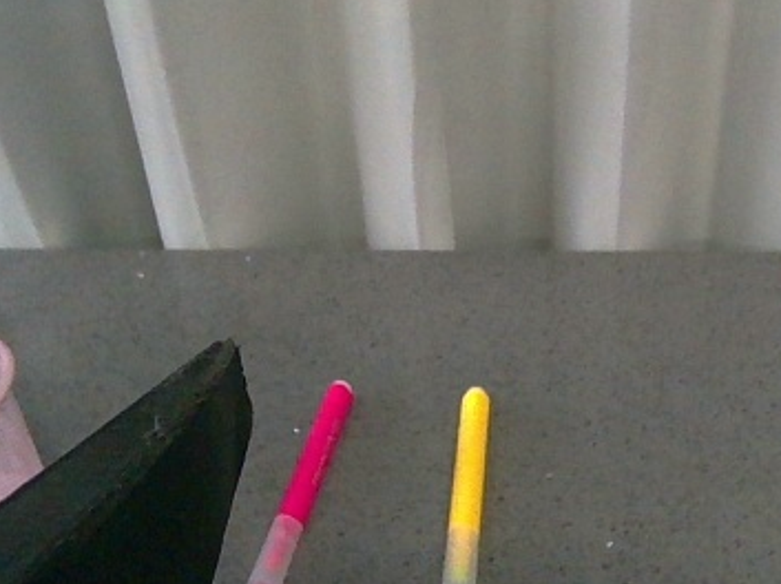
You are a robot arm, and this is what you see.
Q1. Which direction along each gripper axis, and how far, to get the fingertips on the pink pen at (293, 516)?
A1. left 4.8 in, down 11.5 in, forward 8.4 in

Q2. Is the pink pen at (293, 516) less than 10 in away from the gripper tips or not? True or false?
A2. false

